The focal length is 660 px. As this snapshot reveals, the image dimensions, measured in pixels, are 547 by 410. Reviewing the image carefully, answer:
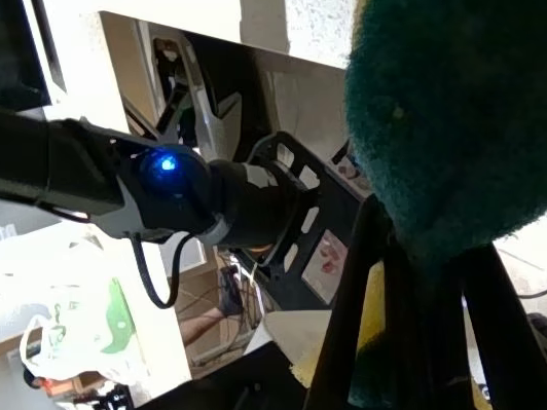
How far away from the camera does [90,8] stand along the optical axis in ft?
3.669

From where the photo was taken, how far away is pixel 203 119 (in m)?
2.435

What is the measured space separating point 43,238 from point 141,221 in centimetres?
135.3

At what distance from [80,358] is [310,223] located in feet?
3.828

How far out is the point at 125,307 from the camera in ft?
5.475

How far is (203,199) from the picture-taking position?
609mm

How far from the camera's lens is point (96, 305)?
5.484 feet

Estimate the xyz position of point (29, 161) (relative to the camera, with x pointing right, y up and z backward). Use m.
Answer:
(-0.176, 0.031, -0.509)

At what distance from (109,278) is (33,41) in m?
0.584

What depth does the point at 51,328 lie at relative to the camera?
167.5 cm

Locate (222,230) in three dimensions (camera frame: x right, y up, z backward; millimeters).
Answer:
(-47, -24, -643)

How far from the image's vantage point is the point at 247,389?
33.6cm

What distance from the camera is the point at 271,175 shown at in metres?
0.684

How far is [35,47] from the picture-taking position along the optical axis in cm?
140.8

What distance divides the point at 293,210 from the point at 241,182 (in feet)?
0.210

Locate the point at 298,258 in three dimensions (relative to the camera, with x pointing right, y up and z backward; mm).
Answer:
(27, -55, -686)
